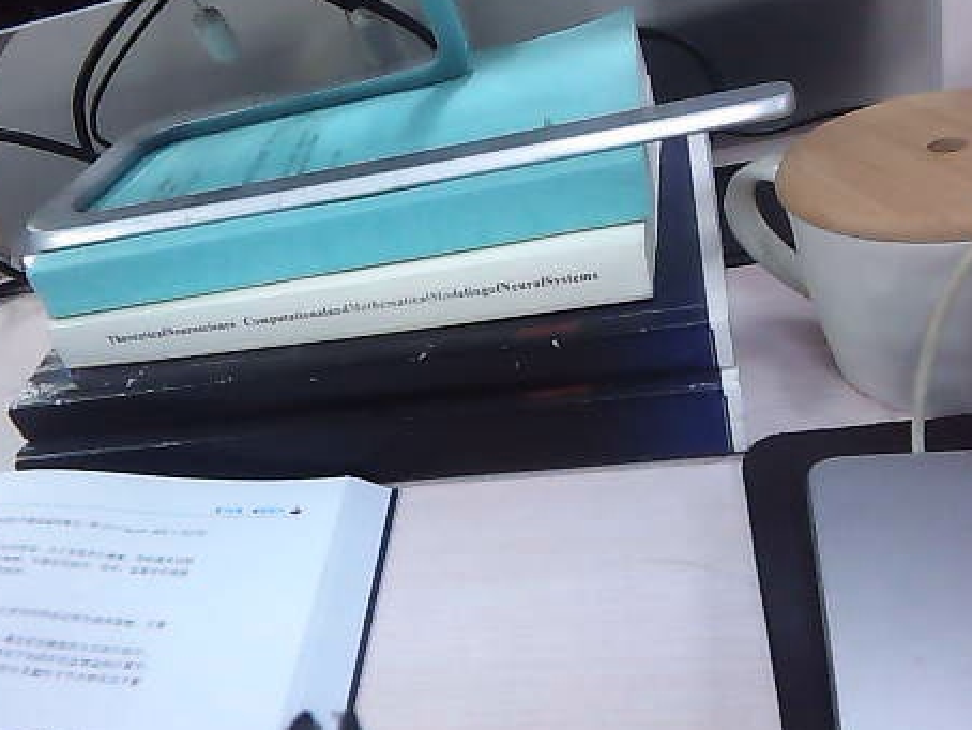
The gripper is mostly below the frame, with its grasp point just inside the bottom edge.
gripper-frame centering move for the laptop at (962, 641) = right: 5 in, down: 4 in
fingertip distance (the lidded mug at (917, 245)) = 10 in
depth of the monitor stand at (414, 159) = 15 in
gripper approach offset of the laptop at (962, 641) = 4 in
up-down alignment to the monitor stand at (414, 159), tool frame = down: 2 in
